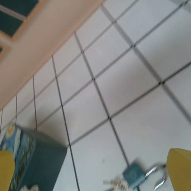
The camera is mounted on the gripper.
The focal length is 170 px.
(1) I need the distance between the fingertips and the key at pixel (x=116, y=184).
Solution: Roughly 17.0 centimetres
(2) Operator check: the padlock at pixel (x=134, y=172) left or right of TCP?
Solution: Right
(3) in gripper frame, up/down to the padlock at pixel (x=134, y=172)?
Solution: 11.5 centimetres down
